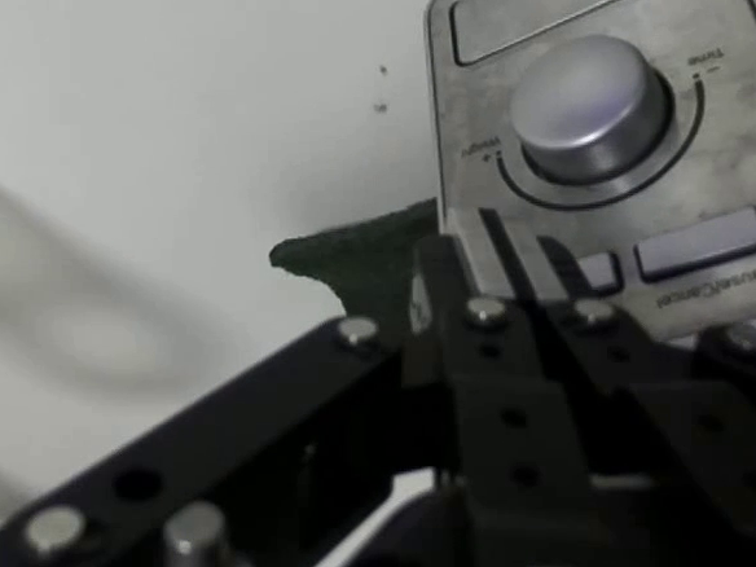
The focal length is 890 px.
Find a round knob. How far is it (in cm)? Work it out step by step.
Pixel: (589, 106)
Endpoints: (520, 144), (660, 74)
Apparent size = sqrt((660 - 520)**2 + (144 - 74)**2) = 157 px
True size ~ 3.1 cm
Depth = focal length * true size / apparent size = 890 * 3.1 / 157 = 17.6 cm
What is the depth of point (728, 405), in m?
0.10
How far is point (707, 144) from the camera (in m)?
0.18
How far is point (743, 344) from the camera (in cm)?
11.8
